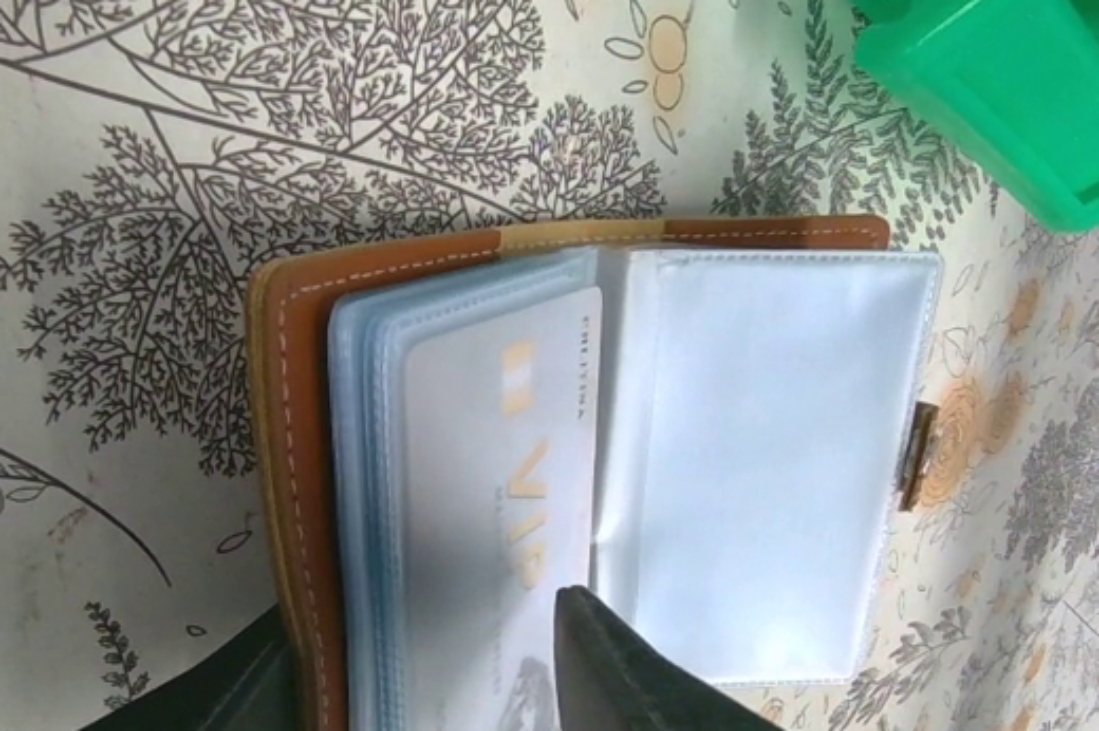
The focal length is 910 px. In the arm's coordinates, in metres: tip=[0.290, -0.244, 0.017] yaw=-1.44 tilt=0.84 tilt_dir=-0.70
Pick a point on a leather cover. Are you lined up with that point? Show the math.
Leather cover: at (296, 286)
Going straight down, the gripper lands at: (441, 599)
Error right in the image ~ -0.027 m
Error up in the image ~ 0.054 m
Image right, in the arm's axes = (cos(yaw), sin(yaw)) = (cos(-1.44), sin(-1.44)) = (0.130, -0.991)
Image up, in the arm's axes = (-sin(yaw), cos(yaw)) = (0.991, 0.130)
Move = error right * image right + error up * image up = -0.027 * (0.130, -0.991) + 0.054 * (0.991, 0.130) = (0.050, 0.034) m
Target = tip + move = (0.290, -0.244) + (0.050, 0.034) = (0.340, -0.210) m
Distance to move = sqrt(0.050**2 + 0.034**2) = 0.060 m
Lined up (within 0.02 m)? 0.060 >= 0.02, so no
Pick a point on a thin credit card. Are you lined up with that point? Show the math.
Thin credit card: at (504, 375)
Going straight down, the gripper lands at: (441, 599)
Error right in the image ~ 0.006 m
Error up in the image ~ 0.039 m
Image right, in the arm's axes = (cos(yaw), sin(yaw)) = (cos(-1.44), sin(-1.44)) = (0.130, -0.991)
Image up, in the arm's axes = (-sin(yaw), cos(yaw)) = (0.991, 0.130)
Move = error right * image right + error up * image up = 0.006 * (0.130, -0.991) + 0.039 * (0.991, 0.130) = (0.039, -0.001) m
Target = tip + move = (0.290, -0.244) + (0.039, -0.001) = (0.329, -0.245) m
Distance to move = sqrt(0.039**2 + (-0.001)**2) = 0.039 m
Lined up (within 0.02 m)? 0.039 >= 0.02, so no
